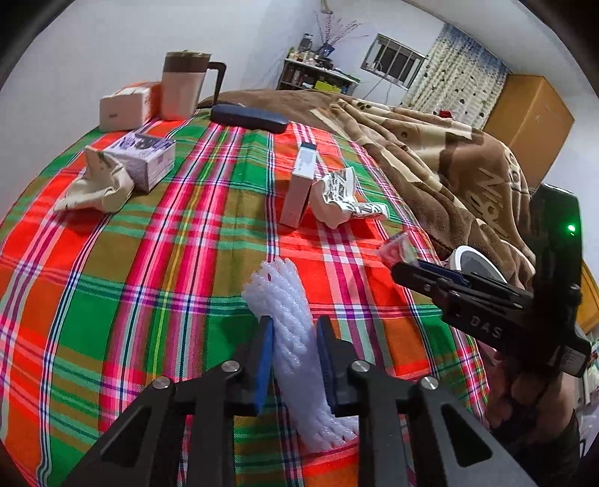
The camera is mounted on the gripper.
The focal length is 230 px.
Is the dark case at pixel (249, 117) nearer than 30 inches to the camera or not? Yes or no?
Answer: Yes.
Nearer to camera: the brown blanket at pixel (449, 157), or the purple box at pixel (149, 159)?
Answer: The purple box is nearer.
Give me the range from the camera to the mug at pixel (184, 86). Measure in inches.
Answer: It's 10.8 inches away.
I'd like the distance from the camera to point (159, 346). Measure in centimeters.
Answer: Around 11.4 centimeters.
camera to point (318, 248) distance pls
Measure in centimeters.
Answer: About 21.2 centimeters from the camera.
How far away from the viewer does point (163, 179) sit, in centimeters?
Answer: Roughly 20.5 centimeters from the viewpoint.
